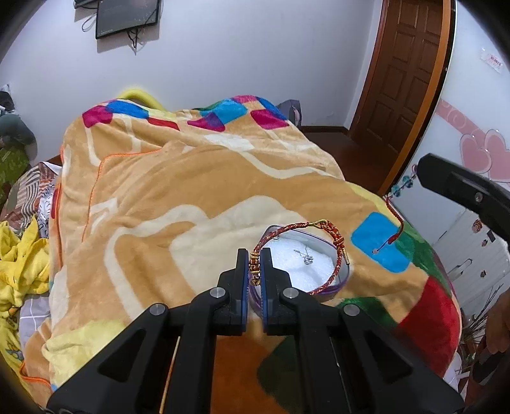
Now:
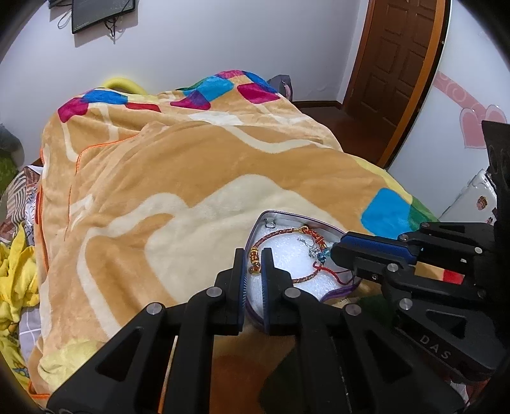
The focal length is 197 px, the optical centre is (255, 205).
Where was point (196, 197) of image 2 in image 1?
[216, 211]
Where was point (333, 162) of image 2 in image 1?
[329, 188]
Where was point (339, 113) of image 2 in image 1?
[346, 140]
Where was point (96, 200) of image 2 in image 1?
[123, 204]
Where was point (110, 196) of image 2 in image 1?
[139, 202]
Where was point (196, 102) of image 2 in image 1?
[211, 123]
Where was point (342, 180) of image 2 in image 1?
[337, 204]
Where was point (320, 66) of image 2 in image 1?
[329, 92]
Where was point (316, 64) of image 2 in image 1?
[326, 90]
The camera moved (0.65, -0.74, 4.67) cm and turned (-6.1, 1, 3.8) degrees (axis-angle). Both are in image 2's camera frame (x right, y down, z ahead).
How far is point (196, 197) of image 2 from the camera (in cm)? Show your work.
Same point in image 1: (216, 211)
Lens distortion: small
With the camera's turn undone = (216, 211) rotated by (6.1, -1, -3.8) degrees = (212, 193)
Shift in x = 212 − 196 = 16 px
Pixels from centre = 212 − 255 = -43 px
Depth = (focal length × move right − pixels from centre × move ahead) / shift = (197 × 0.65 − (-43) × 4.67) / 16 = (128.05 − (-200.81)) / 16 = 328.86 / 16 = 20.6 cm
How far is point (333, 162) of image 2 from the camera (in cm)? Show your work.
Same point in image 1: (329, 188)
Lens distortion: too large to triangulate
Depth ≈ 26.2 cm
